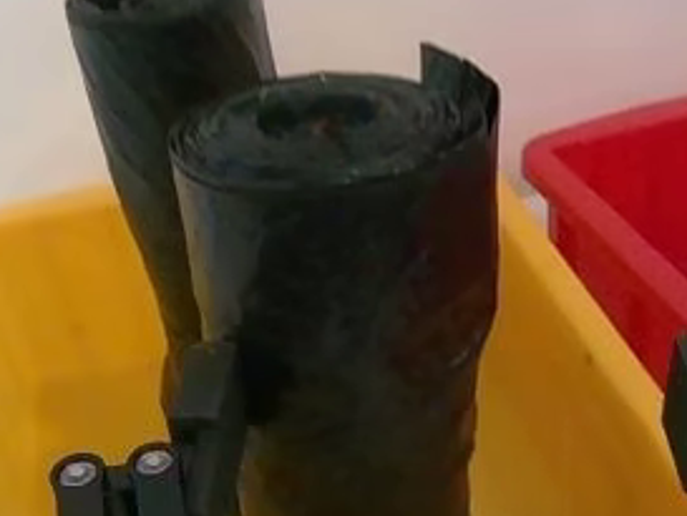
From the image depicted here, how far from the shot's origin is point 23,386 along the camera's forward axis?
36.9cm

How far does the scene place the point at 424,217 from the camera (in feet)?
0.522

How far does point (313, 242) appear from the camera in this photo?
158 mm

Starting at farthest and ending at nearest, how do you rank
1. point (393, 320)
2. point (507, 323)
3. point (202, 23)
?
point (507, 323) > point (202, 23) > point (393, 320)

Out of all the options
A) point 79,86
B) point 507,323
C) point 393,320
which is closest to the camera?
point 393,320

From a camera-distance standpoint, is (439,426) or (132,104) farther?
(132,104)

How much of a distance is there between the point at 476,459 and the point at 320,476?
0.164m

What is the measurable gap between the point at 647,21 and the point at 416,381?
290 millimetres

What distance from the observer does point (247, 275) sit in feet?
0.539

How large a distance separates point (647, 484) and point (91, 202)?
22.2 cm

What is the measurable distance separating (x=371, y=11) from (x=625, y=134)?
11.1cm

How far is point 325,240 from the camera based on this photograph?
0.518 feet

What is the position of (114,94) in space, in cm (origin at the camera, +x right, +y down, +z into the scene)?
(-5.0, -3.6, 22.5)

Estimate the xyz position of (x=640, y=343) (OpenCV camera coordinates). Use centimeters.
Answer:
(9.3, 2.7, 30.3)

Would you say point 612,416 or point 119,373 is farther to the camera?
point 119,373

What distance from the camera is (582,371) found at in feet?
0.860

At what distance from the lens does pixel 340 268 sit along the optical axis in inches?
6.30

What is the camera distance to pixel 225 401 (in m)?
0.162

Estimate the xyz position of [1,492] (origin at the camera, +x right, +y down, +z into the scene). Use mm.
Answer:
(-102, 70, 301)

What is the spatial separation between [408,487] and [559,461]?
0.122 m

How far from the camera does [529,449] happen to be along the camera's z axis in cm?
30.9

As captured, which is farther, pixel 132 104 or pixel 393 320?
pixel 132 104
